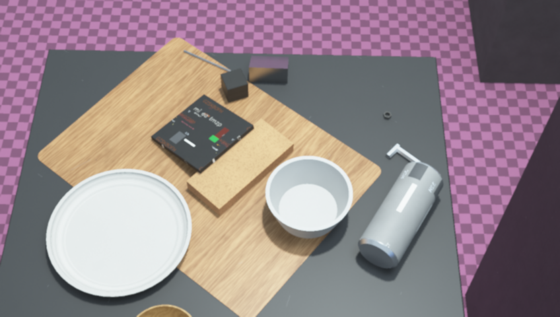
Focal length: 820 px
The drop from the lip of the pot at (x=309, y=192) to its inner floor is 0.040 metres.
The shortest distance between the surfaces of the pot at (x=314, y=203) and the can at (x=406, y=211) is 0.030 metres.
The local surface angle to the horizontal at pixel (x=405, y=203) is 4°.
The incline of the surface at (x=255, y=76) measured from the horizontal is 90°.
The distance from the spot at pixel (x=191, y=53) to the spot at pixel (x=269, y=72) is 0.122 metres.
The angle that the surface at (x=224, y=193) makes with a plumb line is 90°.
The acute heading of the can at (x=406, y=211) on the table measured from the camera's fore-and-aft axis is 31°.
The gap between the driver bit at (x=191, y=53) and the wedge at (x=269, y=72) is 0.026 metres.
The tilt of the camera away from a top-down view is 33°.
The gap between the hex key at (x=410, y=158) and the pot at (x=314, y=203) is 0.087 metres.
